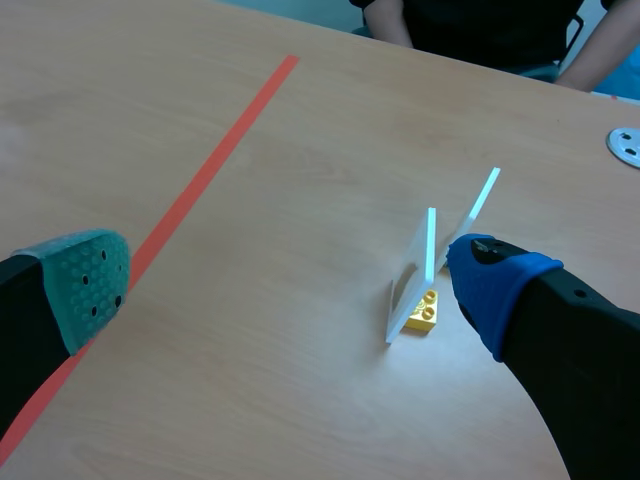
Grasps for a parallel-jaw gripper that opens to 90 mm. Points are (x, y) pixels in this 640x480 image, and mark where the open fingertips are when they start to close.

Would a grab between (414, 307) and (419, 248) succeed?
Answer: No

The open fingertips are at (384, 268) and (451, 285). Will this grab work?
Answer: Yes

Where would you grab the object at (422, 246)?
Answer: [[399, 263], [437, 272]]

